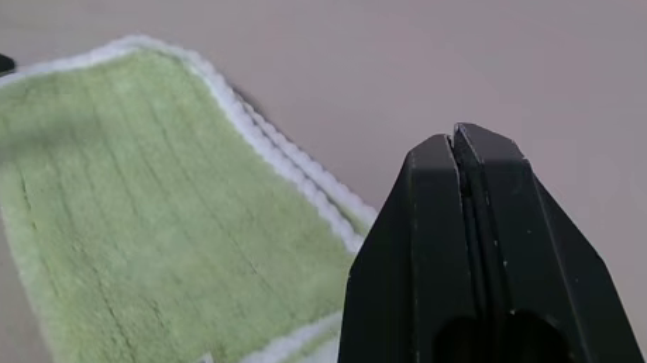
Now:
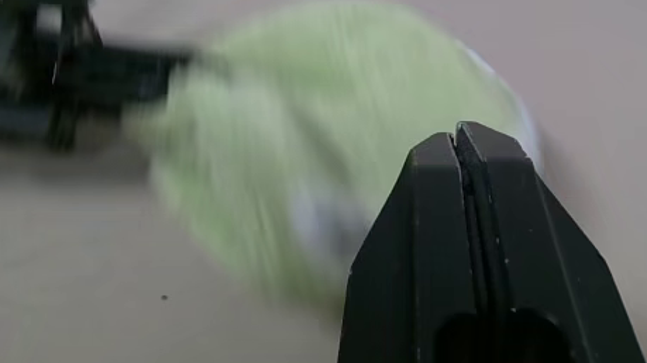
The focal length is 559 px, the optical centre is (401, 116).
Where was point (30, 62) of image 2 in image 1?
moved
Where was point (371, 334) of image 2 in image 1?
on the gripper
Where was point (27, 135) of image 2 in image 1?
moved
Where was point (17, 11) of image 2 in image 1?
moved
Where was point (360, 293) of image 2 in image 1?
on the gripper
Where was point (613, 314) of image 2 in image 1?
on the gripper
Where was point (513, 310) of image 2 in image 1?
on the gripper
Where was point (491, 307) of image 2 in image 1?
on the gripper
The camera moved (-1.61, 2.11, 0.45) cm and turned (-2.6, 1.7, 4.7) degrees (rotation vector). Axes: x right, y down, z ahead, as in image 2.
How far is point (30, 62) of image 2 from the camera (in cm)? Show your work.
In image 1: it moved, so can't triangulate
Depth ≈ 19.1 cm
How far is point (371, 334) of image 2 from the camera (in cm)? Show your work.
In image 1: it moves with the camera, so can't triangulate
Depth ≈ 5.8 cm
